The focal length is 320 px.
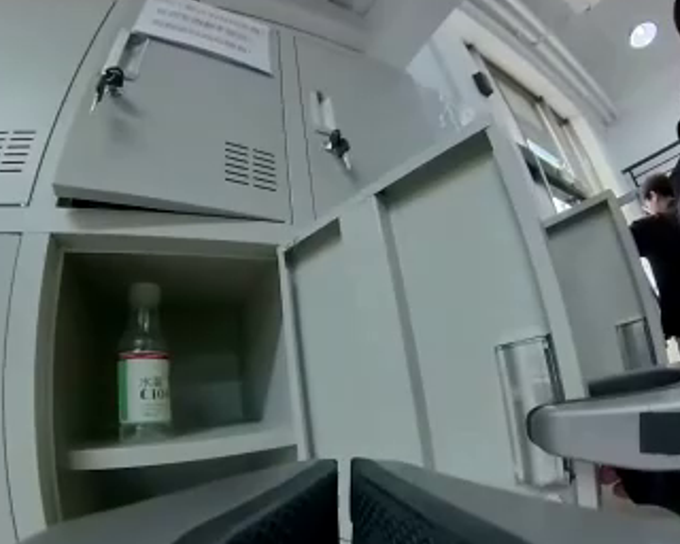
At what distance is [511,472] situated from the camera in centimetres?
17.9

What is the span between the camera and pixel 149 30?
0.359 metres

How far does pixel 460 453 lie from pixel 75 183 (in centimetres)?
41.1

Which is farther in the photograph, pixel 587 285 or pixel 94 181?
pixel 587 285

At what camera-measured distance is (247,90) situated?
42.9cm

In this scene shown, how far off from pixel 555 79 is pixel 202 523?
5.856 metres

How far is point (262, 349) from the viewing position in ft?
1.524

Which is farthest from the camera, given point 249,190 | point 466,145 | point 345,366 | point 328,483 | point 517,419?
point 249,190

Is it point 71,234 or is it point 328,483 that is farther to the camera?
point 71,234

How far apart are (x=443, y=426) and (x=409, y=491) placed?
167mm

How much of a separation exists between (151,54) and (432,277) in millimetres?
450

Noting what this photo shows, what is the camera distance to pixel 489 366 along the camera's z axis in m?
0.208

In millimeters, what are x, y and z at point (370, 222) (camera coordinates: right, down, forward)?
(27, -45, 286)

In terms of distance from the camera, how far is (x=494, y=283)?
218 millimetres

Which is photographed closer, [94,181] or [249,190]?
[94,181]

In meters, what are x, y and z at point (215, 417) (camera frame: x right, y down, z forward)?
(-0.217, 0.248, 0.500)

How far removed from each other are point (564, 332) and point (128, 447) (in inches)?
15.16

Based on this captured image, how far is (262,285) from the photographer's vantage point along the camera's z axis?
44.1 cm

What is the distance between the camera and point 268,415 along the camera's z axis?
439mm

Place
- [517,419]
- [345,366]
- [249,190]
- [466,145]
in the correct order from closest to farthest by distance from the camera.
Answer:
[517,419]
[466,145]
[345,366]
[249,190]

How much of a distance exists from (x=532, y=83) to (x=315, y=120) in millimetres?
5178

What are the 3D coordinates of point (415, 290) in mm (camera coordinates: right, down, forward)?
(62, 14, 258)

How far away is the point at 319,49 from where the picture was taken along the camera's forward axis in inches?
22.31
